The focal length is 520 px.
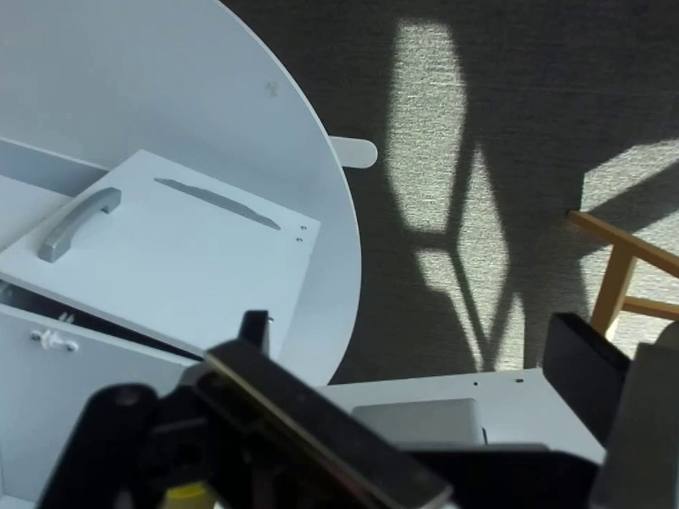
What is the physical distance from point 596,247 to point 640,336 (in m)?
0.288

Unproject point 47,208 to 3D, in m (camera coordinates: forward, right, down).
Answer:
(0.541, -0.314, -0.050)

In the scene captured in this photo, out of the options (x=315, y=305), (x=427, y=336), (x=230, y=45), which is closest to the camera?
(x=230, y=45)

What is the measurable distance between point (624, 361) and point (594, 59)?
1337mm

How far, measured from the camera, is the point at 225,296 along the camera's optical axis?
486mm

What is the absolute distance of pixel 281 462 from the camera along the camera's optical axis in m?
0.087

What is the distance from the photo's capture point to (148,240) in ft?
1.703

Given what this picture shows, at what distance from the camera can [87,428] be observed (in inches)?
3.50

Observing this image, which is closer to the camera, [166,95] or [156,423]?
[156,423]

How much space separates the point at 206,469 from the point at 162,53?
0.655 meters

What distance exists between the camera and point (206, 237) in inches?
22.04

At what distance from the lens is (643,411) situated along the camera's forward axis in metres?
0.104

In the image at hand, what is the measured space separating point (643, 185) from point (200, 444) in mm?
1545

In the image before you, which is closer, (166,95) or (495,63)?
(166,95)

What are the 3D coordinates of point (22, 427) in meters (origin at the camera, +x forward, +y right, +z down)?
(0.480, -0.304, 0.166)

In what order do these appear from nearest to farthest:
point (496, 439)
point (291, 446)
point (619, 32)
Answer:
point (291, 446)
point (496, 439)
point (619, 32)

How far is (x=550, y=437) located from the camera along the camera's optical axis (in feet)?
1.137

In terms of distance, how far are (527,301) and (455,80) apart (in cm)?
70.5

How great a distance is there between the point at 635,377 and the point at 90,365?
0.427 meters

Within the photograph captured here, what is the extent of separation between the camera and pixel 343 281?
78.6 cm

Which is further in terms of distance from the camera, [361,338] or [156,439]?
[361,338]

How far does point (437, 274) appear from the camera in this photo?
62.90 inches

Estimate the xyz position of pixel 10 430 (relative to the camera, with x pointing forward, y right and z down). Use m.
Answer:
(0.484, -0.317, 0.170)
